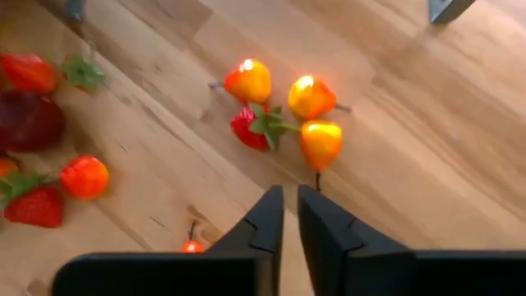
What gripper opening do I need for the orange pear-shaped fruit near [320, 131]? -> I'd estimate 26 mm.
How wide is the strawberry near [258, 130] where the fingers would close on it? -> About 38 mm, judging by the image.
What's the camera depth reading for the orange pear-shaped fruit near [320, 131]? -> It's roughly 179 mm from the lens.
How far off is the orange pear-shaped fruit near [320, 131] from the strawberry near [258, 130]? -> 42 mm or so.
